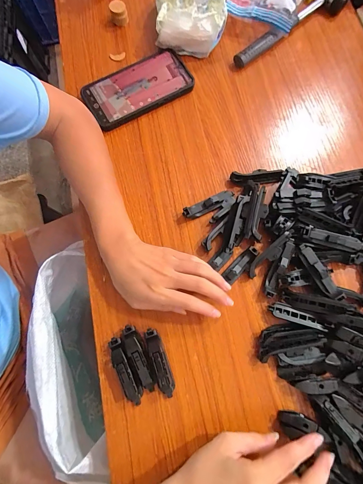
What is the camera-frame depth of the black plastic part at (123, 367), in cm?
28.8
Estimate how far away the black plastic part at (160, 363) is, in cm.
29.0
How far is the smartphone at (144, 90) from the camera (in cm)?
39.3
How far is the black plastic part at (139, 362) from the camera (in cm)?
29.0
